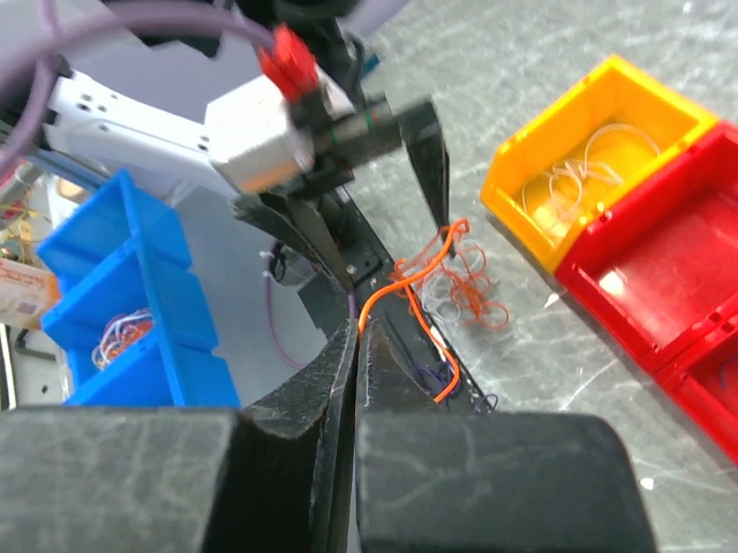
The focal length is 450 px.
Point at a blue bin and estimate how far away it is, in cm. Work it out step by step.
Pixel: (119, 258)
Opposite edges: (46, 332), (198, 282)
Apparent size = sqrt((198 - 46)^2 + (332 - 282)^2) = 160 px
Real size ≈ 21.8 cm
Distance = focal length * real size / apparent size = 450 * 21.8 / 160 = 61.3 cm
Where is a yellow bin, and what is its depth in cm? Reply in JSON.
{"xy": [634, 121], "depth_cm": 45.9}
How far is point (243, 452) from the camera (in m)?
0.035
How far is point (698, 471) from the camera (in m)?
0.363
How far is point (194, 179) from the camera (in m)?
0.461
